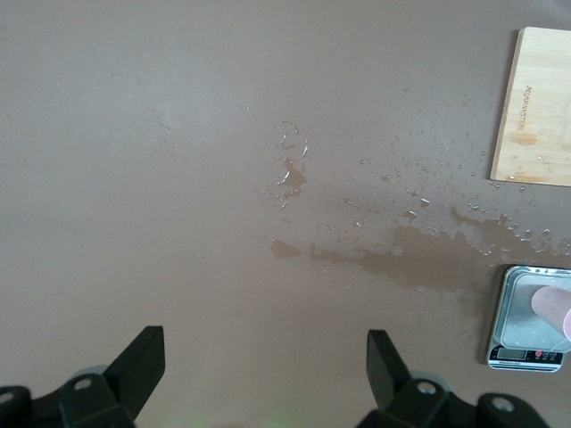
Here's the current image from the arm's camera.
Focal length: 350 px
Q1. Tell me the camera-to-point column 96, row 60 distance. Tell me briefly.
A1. Approximately 53.5 cm.

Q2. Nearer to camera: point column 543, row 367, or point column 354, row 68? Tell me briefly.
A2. That's point column 354, row 68.

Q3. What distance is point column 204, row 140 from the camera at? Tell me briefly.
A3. Approximately 56.5 cm.

